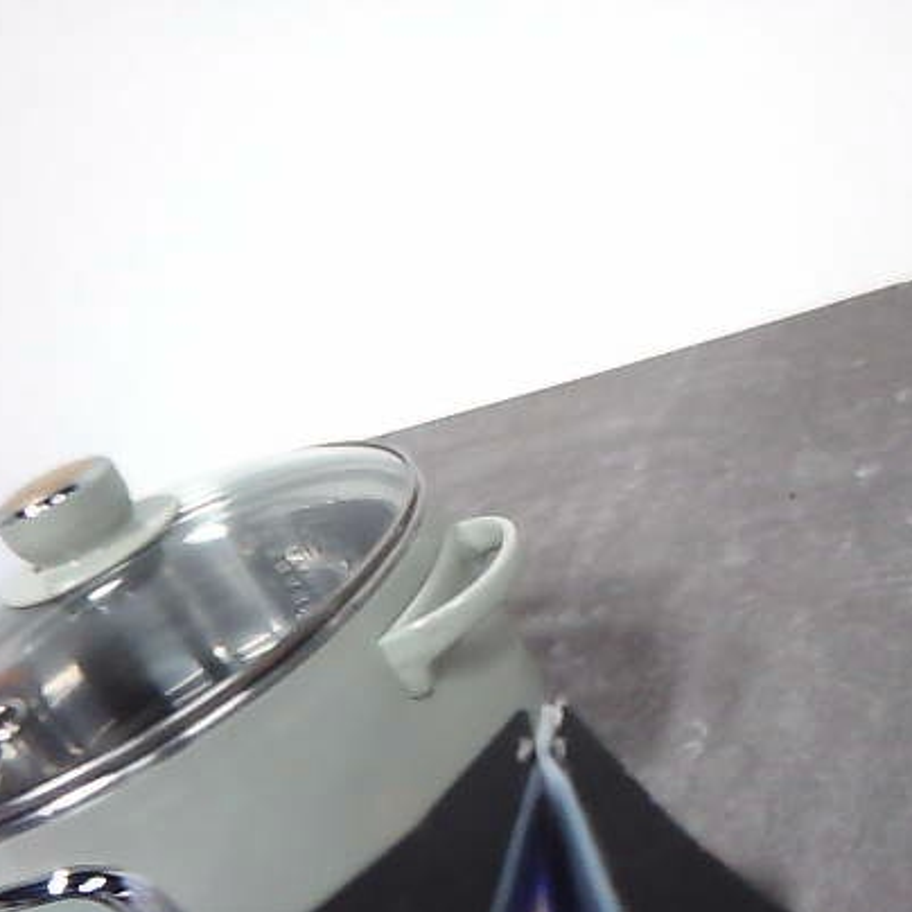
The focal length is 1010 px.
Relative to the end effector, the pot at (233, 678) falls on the left.
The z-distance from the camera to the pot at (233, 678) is 29.4 cm.
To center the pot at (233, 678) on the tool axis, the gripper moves 8.9 cm to the left and 7.2 cm down.
